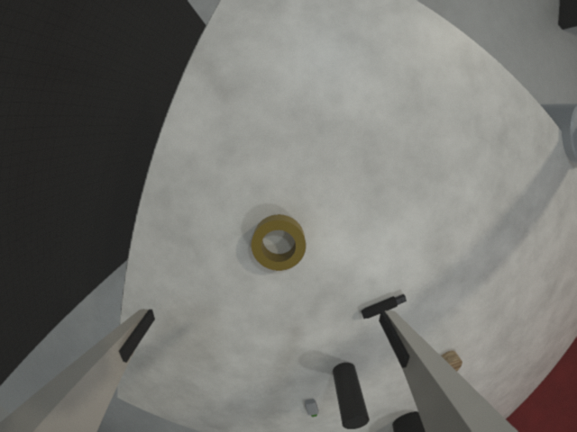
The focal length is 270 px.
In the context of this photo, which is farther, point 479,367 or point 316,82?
point 479,367

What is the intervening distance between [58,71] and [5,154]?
12.7cm

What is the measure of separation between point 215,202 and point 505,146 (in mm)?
331

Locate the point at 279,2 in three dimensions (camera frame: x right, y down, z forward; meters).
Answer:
(-0.008, -0.203, 0.204)

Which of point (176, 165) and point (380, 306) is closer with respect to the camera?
point (176, 165)

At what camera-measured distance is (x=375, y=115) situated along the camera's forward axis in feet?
0.78

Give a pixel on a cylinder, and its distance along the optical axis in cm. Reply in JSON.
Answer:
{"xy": [350, 396], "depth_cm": 26.3}

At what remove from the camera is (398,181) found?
0.26 meters

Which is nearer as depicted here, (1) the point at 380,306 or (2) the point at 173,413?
(1) the point at 380,306

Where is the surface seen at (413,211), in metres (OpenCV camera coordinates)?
(0.129, -0.005, 0.264)

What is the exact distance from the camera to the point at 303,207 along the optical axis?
0.26m

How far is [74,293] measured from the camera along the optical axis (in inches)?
18.81

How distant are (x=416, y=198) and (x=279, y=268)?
0.511 ft

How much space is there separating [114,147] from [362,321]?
54.7 cm

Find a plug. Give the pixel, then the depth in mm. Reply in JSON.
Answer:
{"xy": [382, 306], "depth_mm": 283}

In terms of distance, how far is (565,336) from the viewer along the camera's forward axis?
352 millimetres

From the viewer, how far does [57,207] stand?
350 millimetres

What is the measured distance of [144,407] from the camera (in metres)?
0.36

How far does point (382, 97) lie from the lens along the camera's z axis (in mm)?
232
